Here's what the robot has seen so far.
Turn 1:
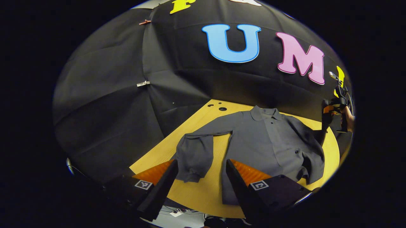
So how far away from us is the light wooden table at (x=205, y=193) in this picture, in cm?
Depth: 20.4 centimeters.
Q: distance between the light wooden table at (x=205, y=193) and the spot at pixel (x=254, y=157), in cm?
Around 20.7 centimeters, point to point.
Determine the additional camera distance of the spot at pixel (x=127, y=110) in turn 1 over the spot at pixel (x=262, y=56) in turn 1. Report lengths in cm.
Close to 15.6 centimeters.
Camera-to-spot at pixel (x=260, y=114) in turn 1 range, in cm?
That's 54.3 centimeters.
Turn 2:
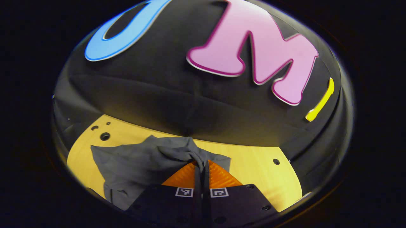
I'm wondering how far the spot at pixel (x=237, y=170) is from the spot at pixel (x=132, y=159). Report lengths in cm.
Roughly 40.4 centimeters in a straight line.
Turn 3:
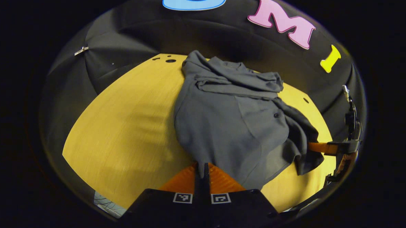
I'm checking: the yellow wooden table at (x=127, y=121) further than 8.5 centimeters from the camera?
yes
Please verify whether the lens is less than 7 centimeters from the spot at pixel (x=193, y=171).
no
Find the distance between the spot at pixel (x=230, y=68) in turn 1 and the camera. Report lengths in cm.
Its depth is about 52.5 centimeters.
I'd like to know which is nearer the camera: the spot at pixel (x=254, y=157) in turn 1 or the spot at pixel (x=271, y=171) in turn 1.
The spot at pixel (x=271, y=171) in turn 1 sits closer.
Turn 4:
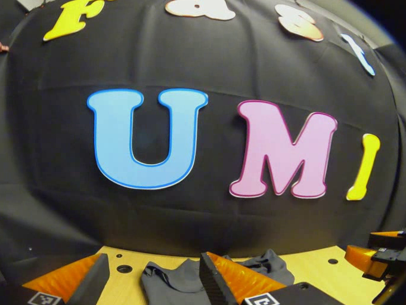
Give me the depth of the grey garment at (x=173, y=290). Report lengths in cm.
About 39.9 centimeters from the camera.
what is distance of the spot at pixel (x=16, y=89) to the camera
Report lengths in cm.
The spot at pixel (x=16, y=89) sits about 42.9 centimeters away.
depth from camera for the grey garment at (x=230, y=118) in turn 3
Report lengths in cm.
About 23.6 centimeters from the camera.
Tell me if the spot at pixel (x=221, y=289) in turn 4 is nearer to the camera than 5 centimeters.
no
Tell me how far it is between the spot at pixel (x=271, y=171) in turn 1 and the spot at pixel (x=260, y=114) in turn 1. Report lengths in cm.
Straight line: 40.1 centimeters.
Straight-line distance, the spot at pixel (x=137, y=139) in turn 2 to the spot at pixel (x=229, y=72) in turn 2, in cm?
Estimated: 41.8 centimeters.
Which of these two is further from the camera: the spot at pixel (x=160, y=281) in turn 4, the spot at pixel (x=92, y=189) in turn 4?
Looks like the spot at pixel (x=92, y=189) in turn 4.
